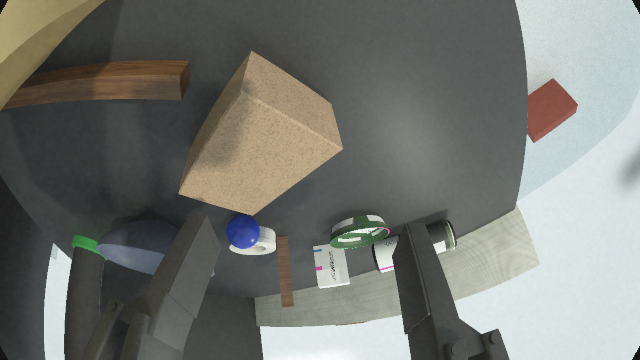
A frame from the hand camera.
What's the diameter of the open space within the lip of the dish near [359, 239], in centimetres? 7.4 cm
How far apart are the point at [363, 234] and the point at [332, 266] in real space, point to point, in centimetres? 6.5 cm
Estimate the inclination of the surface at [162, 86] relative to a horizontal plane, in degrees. 0°
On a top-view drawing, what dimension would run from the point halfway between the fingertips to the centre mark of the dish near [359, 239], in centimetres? 18.5 cm
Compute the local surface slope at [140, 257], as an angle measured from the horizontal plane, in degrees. 51°
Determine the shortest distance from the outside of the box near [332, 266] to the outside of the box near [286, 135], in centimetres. 20.0 cm
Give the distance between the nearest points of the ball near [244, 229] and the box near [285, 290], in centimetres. 5.3 cm
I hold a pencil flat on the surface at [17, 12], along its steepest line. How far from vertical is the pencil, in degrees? 0°
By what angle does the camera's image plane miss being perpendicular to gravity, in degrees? 57°
